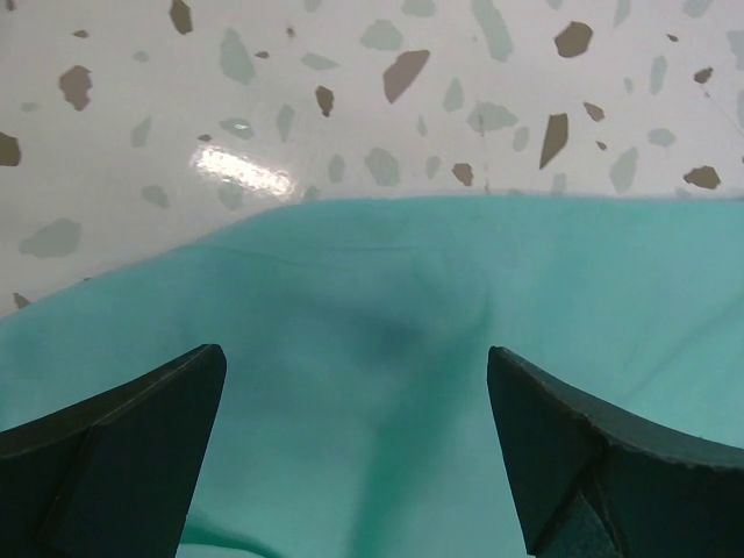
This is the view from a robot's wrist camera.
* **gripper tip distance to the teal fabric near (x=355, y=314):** 2 inches
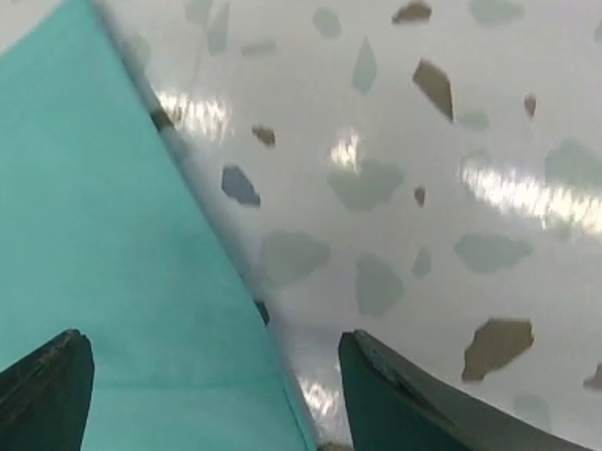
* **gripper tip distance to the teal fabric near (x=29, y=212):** 4 inches
